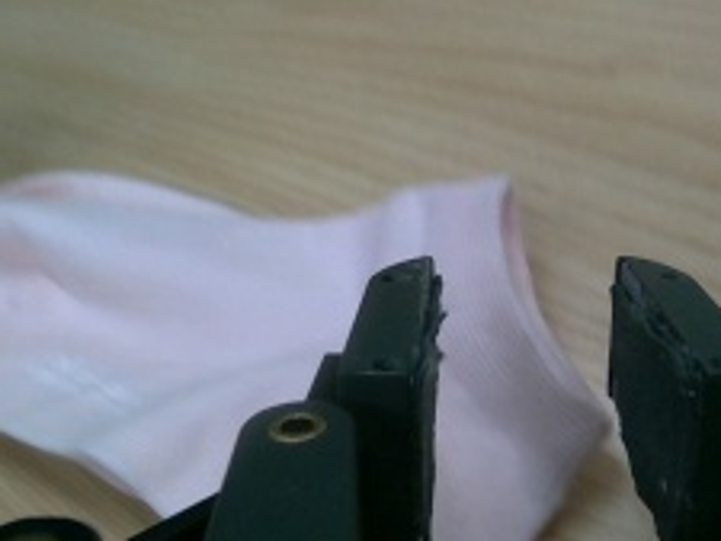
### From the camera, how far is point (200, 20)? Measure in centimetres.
27.7 cm

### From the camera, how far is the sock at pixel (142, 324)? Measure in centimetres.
18.3 cm

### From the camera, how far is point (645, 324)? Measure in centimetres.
8.0 cm

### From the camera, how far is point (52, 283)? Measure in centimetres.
19.9 cm

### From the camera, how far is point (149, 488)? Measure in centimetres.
14.1 cm

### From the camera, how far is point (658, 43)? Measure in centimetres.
17.8 cm

